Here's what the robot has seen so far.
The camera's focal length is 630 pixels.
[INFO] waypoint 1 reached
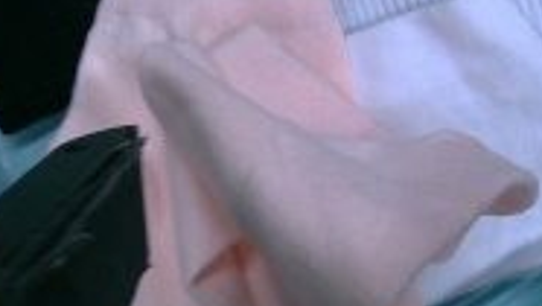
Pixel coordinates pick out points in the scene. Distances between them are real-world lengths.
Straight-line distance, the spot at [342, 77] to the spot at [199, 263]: 6.6 centimetres.
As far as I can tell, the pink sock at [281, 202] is 12.1 centimetres from the camera.
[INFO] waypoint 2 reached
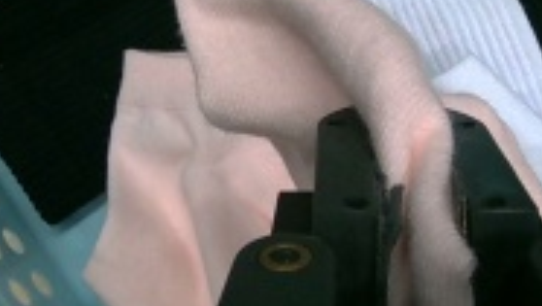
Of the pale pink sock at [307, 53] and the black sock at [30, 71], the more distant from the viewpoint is the black sock.
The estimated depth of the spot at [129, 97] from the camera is 20.9 centimetres.
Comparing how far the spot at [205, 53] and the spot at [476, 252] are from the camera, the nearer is the spot at [476, 252].
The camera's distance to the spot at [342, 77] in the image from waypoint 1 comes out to 17.8 centimetres.
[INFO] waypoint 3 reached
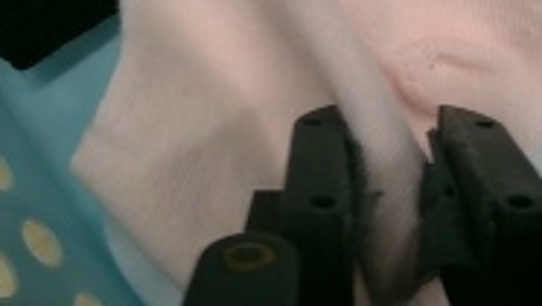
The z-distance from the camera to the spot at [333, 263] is 7.2 centimetres.
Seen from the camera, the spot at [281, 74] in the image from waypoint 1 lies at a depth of 17.5 centimetres.
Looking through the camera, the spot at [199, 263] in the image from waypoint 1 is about 15.0 centimetres away.
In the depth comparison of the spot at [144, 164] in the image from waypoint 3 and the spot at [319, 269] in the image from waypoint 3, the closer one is the spot at [319, 269] in the image from waypoint 3.
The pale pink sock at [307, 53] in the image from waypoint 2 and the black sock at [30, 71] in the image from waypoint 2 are 12.2 centimetres apart.
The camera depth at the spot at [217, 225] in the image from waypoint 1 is 15.0 centimetres.
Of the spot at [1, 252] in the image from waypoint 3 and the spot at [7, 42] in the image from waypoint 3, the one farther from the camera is the spot at [7, 42] in the image from waypoint 3.
